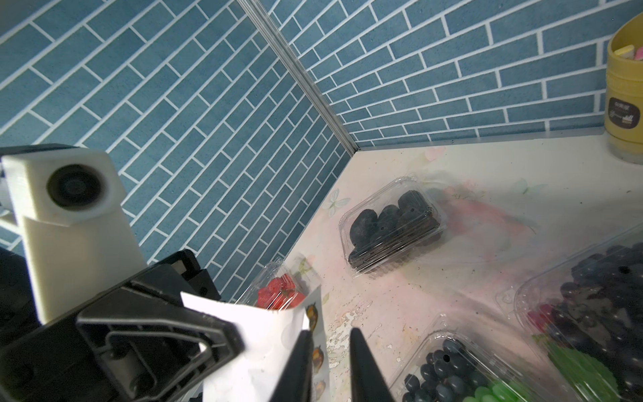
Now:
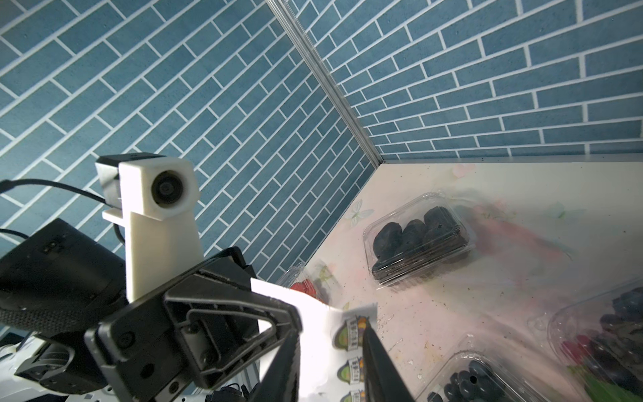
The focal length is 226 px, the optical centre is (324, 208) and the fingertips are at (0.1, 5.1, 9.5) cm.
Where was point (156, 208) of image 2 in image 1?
[58, 211]
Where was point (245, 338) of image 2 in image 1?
[190, 357]
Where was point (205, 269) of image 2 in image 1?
[137, 281]
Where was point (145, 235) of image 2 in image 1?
[50, 245]
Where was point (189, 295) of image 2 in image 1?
[107, 316]
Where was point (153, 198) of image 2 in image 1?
[52, 199]
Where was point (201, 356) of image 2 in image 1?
[131, 384]
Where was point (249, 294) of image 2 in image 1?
[180, 311]
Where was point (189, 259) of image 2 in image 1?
[124, 269]
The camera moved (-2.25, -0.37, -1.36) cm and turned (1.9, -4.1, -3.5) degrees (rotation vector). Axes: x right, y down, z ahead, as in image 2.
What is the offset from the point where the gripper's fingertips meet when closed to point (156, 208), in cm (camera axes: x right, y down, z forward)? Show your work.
Match in image 1: (58, 211)
Lens distortion: small
With the camera's turn undone = (58, 211) rotated by (-1.9, 4.1, 3.5) degrees = (94, 203)
Shift in x = 94 - 156 = -62 px
Pixels from centre = 94 - 324 = -230 px
Depth = (focal length * move right - pixels from centre * move ahead) / shift = (226 * (-2.25) - (-230) * (-1.36)) / (-62) = (-508.5 - 312.8) / (-62) = -821.3 / (-62) = 13.2 cm
Right of the camera = (x - centre x) * depth / focal length = (156 - 324) * 13.2 / 226 = -9.8 cm
Down from the camera = (y - centre y) * depth / focal length = (208 - 208) * 13.2 / 226 = 0.0 cm
From the fingertips = (right, down, depth) - fingertips = (-9.8, 0.0, 13.2) - (0.1, 5.1, 9.5) = (-9.9, -5.1, 3.7) cm
Is that point where the fingertips would close? no
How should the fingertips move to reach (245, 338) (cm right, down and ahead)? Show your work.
Match in image 1: (190, 357)
Lens distortion: small
With the camera's turn undone = (190, 357) rotated by (-1.9, 4.1, 3.5) degrees = (200, 354)
Shift in x = 200 - 245 = -45 px
Pixels from centre = 200 - 324 = -124 px
Depth = (focal length * move right - pixels from centre * move ahead) / shift = (226 * (-2.25) - (-124) * (-1.36)) / (-45) = (-508.5 - 168.64) / (-45) = -677.14 / (-45) = 15.0 cm
Right of the camera ~ -5.2 cm
Down from the camera ~ 8.1 cm
From the fingertips = (right, down, depth) - fingertips = (-5.2, 8.1, 15.0) - (0.1, 5.1, 9.5) = (-5.3, 3.0, 5.5) cm
Is that point where the fingertips would close? no
